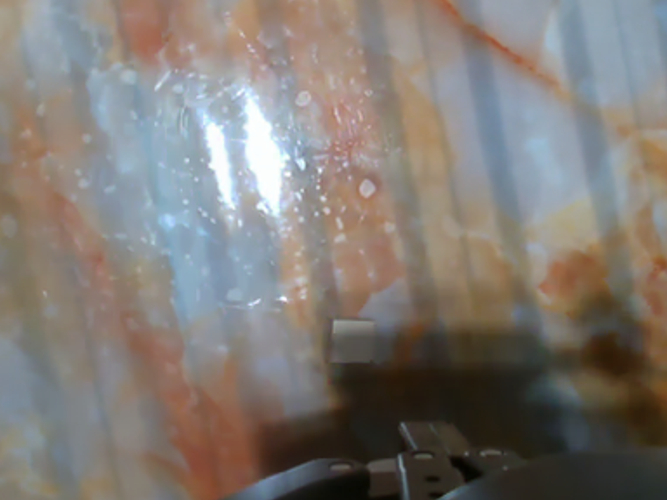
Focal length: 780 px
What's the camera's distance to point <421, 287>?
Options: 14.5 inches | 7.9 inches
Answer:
14.5 inches
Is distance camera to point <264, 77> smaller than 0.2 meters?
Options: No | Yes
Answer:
No
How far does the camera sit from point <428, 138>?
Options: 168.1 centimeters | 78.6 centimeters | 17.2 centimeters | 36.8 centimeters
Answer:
36.8 centimeters
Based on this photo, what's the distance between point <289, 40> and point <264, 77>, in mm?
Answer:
20 millimeters
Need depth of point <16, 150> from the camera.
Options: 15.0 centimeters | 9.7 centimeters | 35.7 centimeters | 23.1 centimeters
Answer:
35.7 centimeters
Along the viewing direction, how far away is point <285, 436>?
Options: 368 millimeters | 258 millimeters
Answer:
368 millimeters
